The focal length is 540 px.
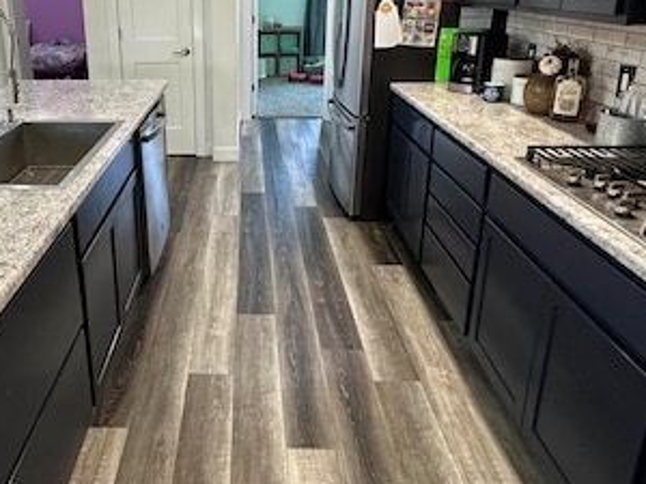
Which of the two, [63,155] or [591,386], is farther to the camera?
[63,155]

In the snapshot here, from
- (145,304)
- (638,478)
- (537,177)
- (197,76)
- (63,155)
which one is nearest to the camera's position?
(638,478)

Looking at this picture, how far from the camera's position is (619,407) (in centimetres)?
144

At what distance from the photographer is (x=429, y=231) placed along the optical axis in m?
2.66

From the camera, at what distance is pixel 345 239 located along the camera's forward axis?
329 centimetres

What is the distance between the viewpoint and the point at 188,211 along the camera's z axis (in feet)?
11.5

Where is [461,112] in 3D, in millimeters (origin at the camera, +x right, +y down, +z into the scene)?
(602, -608, 2505)

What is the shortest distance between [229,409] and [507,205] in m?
1.19

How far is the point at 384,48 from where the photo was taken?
2981 millimetres

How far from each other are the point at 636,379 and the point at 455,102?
1640 millimetres

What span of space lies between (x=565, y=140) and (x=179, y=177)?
278 cm

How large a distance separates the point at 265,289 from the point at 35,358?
1565 millimetres

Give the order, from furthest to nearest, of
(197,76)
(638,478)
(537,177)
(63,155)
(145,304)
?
(197,76)
(145,304)
(63,155)
(537,177)
(638,478)

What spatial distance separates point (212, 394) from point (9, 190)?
3.58 feet

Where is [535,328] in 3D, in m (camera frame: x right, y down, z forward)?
(0.60, 0.23, 1.79)

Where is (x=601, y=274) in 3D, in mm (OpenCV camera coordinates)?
(640, 53, 1452)

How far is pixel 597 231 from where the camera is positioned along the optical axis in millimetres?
1430

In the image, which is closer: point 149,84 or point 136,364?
point 136,364

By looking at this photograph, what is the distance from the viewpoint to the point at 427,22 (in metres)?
2.97

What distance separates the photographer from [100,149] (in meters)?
1.69

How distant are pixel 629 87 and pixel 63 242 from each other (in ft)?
7.02

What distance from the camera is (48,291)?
127cm

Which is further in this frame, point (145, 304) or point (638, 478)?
point (145, 304)
